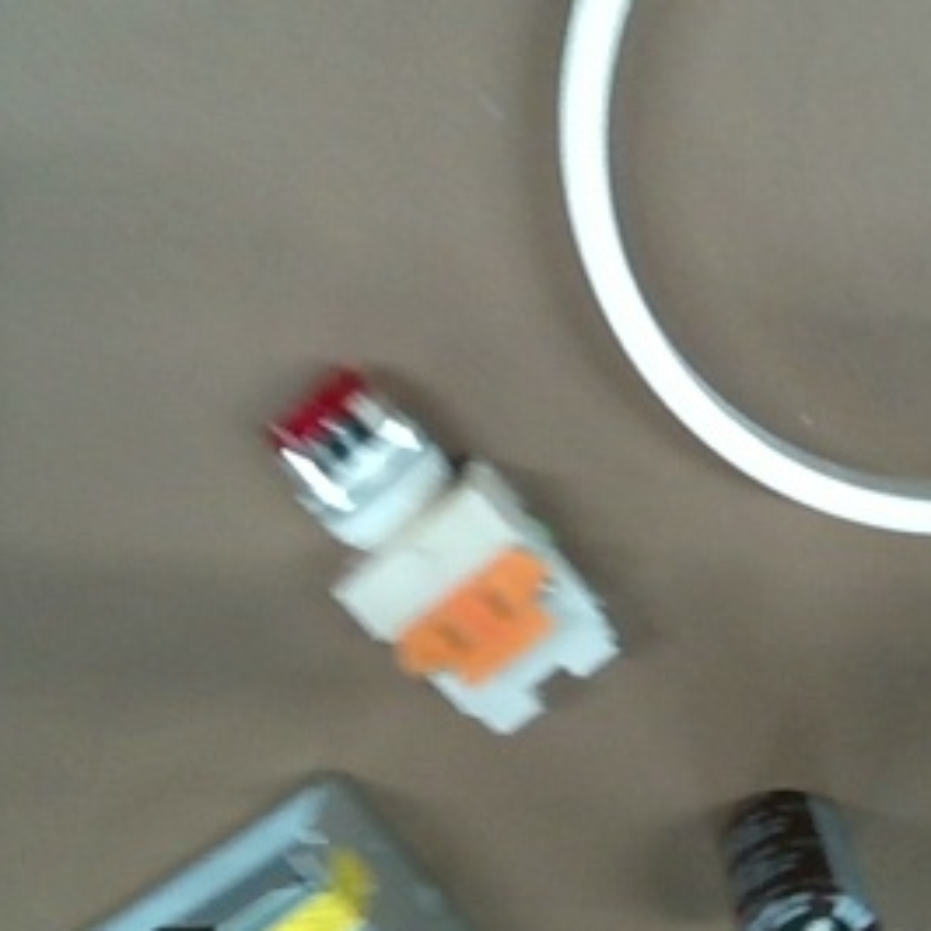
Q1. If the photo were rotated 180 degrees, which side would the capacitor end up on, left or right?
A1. Left.

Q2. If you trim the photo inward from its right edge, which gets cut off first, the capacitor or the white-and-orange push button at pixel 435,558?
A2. The capacitor.

